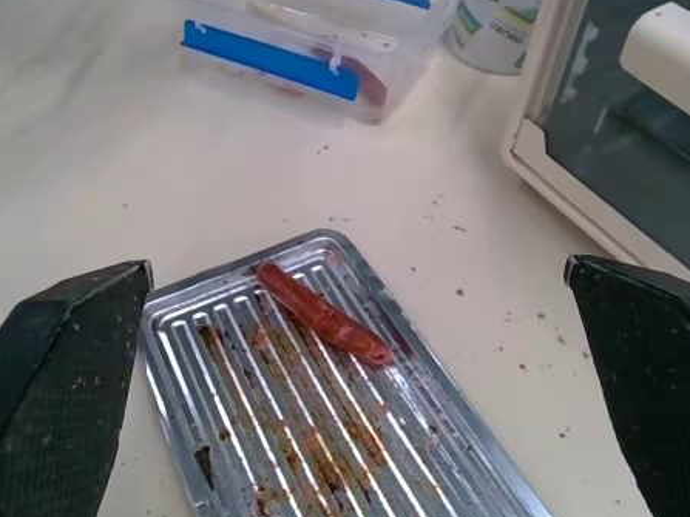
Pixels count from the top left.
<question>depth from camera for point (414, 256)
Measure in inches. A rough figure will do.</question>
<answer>15 in</answer>
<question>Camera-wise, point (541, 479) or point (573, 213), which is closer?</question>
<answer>point (541, 479)</answer>
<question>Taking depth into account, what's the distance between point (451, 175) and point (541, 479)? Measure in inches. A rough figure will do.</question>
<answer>8 in</answer>
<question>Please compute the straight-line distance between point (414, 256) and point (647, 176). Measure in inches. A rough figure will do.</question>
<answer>5 in</answer>
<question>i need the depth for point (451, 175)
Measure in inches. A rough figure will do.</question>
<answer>17 in</answer>
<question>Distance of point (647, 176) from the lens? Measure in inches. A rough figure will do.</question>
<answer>13 in</answer>
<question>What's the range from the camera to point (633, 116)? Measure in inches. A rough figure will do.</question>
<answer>13 in</answer>
